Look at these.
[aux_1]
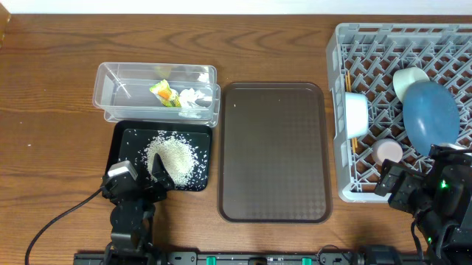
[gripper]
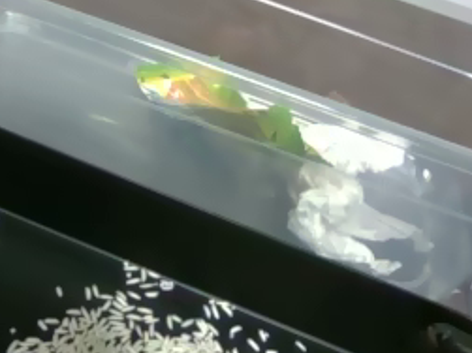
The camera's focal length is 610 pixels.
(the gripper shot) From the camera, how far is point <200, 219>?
Its depth is about 26.7cm.
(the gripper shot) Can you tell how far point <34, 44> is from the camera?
Estimated at 24.4cm.
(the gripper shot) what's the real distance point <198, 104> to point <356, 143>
Somewhere around 6.5cm.
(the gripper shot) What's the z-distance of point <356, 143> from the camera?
I'd say 25.5cm.
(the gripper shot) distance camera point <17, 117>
Looks like 28.1cm.
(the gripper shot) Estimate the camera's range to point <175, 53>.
About 23.7cm.
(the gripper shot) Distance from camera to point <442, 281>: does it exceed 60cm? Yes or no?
no
